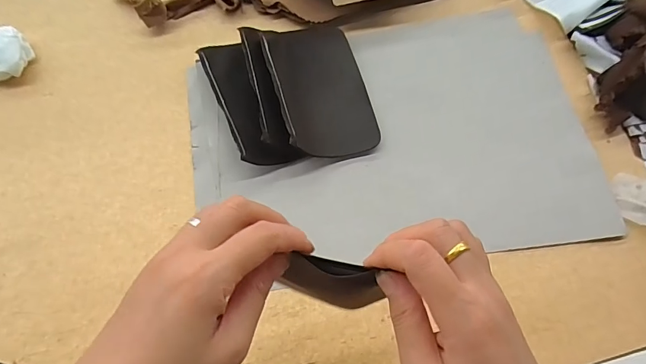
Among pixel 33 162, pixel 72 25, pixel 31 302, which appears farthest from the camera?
pixel 72 25

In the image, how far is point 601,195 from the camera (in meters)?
0.581

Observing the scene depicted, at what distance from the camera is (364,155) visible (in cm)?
59.4

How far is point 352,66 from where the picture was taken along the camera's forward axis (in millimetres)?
633

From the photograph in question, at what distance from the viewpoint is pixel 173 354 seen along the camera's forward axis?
178 millimetres

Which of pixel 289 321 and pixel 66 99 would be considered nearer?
pixel 289 321

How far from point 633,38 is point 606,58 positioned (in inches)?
1.61

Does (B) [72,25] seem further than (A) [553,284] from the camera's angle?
Yes

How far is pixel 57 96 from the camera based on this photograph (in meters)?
0.605

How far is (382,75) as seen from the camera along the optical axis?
642 mm

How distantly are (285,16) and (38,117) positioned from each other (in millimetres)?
400

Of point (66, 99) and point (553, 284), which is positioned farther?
point (66, 99)

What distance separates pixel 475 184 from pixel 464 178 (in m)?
0.017

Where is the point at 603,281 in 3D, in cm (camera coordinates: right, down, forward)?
(36.8, 13.0, 53.9)

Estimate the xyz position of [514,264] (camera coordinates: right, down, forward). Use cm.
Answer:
(25.3, 10.8, 54.1)

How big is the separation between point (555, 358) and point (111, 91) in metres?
0.699

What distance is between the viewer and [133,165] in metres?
0.572

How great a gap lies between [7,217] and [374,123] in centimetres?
50.8

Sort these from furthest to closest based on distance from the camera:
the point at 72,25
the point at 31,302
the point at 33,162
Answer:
the point at 72,25 → the point at 33,162 → the point at 31,302

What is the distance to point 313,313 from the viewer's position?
511 mm

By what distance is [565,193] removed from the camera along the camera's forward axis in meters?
0.589

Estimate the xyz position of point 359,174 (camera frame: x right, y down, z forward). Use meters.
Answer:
(0.052, -0.011, 0.587)

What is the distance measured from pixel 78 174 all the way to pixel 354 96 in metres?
0.403
